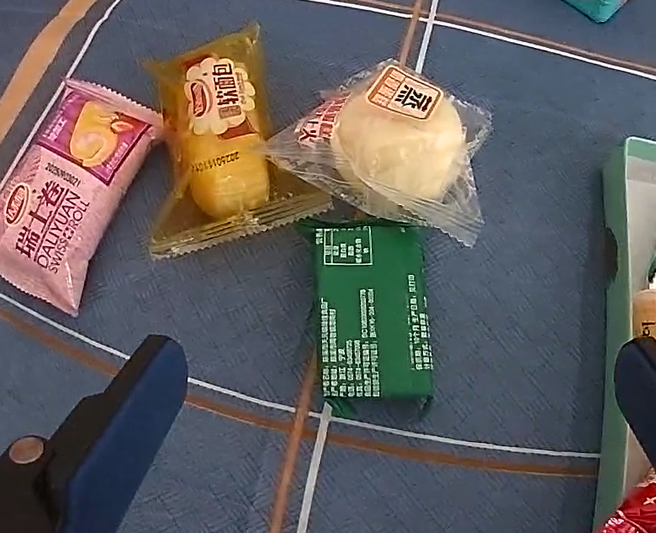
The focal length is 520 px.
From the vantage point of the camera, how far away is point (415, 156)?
0.186 m

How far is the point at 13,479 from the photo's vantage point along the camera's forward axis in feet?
0.211

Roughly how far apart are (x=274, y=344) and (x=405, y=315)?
0.057 metres

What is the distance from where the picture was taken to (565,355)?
0.670 feet

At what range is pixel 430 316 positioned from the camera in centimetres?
21.3

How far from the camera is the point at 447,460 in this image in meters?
0.191

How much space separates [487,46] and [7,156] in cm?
28.3

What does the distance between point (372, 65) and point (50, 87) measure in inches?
7.58

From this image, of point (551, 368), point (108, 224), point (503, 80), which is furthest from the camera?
point (503, 80)

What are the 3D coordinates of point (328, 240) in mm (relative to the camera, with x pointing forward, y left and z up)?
(201, 0, 10)

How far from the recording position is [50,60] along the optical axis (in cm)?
27.2

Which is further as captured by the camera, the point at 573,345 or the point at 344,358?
the point at 573,345

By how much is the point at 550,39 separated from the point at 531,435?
0.229 m

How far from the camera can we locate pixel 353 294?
19.1 cm

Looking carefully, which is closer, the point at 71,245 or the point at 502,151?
the point at 71,245

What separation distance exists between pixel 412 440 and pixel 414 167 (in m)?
0.106

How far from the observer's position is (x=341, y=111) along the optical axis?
0.188 m

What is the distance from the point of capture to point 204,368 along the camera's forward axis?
20.8 centimetres

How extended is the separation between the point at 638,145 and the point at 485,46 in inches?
4.22

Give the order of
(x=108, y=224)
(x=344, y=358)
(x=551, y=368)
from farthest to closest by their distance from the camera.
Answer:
(x=108, y=224), (x=551, y=368), (x=344, y=358)

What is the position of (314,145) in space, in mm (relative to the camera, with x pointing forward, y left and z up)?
(185, 5, 44)

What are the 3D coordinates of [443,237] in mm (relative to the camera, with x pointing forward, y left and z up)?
(227, -52, 13)

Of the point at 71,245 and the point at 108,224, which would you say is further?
the point at 108,224
